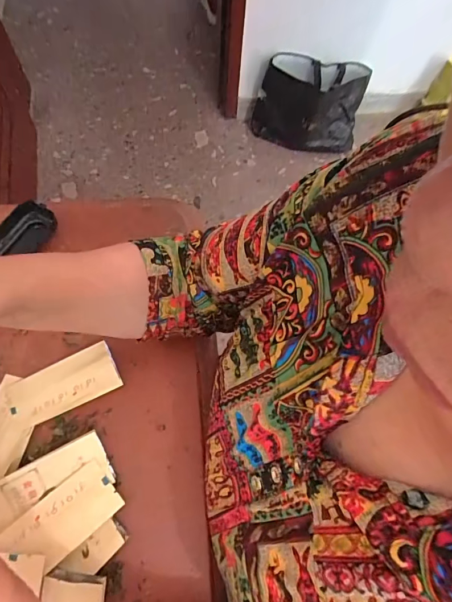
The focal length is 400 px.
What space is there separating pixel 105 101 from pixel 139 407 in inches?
58.26

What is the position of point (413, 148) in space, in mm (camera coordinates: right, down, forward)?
(104, -85, 220)

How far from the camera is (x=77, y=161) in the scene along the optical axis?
1451 mm

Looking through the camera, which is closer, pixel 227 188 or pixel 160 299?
pixel 160 299

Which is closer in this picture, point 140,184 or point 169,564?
point 169,564

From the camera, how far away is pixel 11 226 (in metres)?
0.47

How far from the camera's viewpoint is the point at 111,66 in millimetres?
1654

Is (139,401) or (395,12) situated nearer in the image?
(139,401)

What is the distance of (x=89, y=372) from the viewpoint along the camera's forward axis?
41.0 centimetres

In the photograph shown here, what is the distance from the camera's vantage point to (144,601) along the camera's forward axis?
13.95 inches

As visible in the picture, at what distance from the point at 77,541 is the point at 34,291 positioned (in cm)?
23.1

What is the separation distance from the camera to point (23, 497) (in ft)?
1.18

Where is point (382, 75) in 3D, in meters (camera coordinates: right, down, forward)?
(0.520, -0.752, 1.318)

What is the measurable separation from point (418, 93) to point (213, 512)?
5.251 ft

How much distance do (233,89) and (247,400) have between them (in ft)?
4.84

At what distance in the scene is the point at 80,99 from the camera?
1.52 meters

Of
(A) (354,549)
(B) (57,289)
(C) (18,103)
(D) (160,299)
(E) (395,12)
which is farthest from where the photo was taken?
(C) (18,103)

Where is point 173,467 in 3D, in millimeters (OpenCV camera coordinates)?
(-53, 167, 398)

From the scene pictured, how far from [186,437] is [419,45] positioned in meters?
1.45

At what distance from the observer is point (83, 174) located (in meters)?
1.42

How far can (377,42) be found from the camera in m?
1.25

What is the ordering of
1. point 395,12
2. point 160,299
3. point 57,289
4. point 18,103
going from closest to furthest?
point 57,289
point 160,299
point 395,12
point 18,103

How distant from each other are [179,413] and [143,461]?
0.06m
